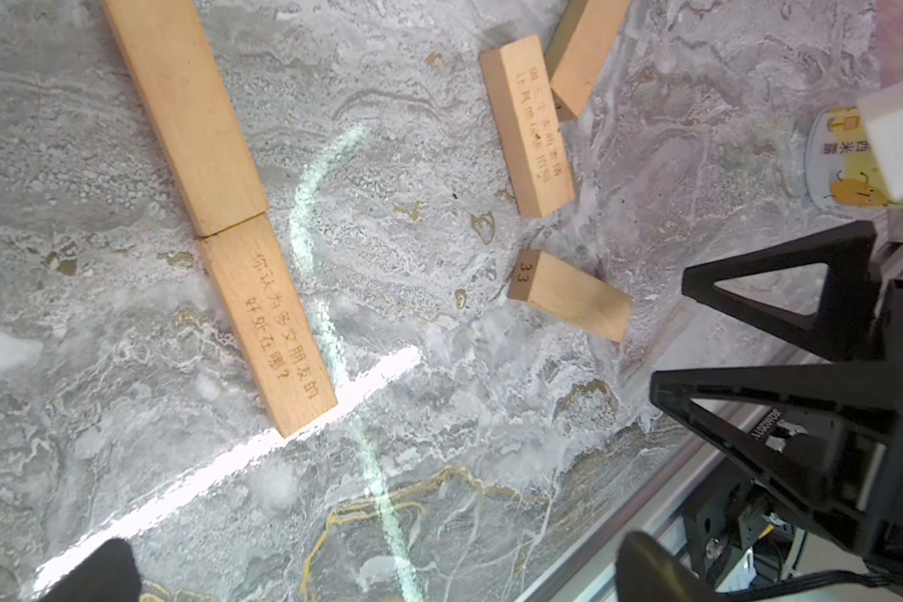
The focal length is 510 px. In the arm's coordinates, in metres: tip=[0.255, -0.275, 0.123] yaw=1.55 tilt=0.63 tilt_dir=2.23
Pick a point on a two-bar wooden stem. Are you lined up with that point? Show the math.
Two-bar wooden stem: at (219, 201)
Going straight down, the gripper lands at: (232, 389)
Error right in the picture ≈ -0.006 m
Error up in the picture ≈ 0.065 m
Picture right, in the arm's axes = (cos(yaw), sin(yaw)) = (cos(1.55), sin(1.55)) = (0.021, 1.000)
Picture up, in the arm's axes = (-sin(yaw), cos(yaw)) = (-1.000, 0.021)
Move = error right × picture right + error up × picture up = -0.006 × (0.021, 1.000) + 0.065 × (-1.000, 0.021) = (-0.065, -0.005) m
Goal = tip + move = (0.255, -0.275) + (-0.065, -0.005) = (0.190, -0.280) m
Length of the move = √((-0.065)² + (-0.005)²) = 0.065 m
Lined up (within 0.02 m)? 0.065 ≥ 0.02, so no
